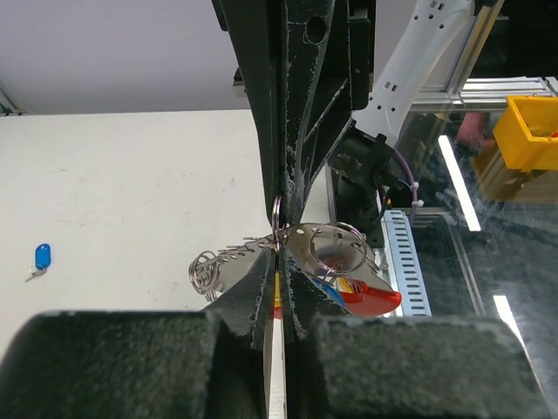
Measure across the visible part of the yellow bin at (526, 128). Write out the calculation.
Physical size ≈ 13.2 cm
Edge pixels: (525, 96), (525, 171)
Size in pixels = 171 - 96 = 75 px
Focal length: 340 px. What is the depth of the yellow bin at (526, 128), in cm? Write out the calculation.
Distance from the camera = focal length · physical size / size in pixels = 340 · 13.2 / 75 = 59.8 cm
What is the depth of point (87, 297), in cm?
49.5
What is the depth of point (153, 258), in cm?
52.9
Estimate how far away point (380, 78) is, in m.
0.448
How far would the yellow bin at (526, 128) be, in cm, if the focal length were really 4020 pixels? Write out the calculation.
Distance from the camera = focal length · physical size / size in pixels = 4020 · 13.2 / 75 = 707.5 cm
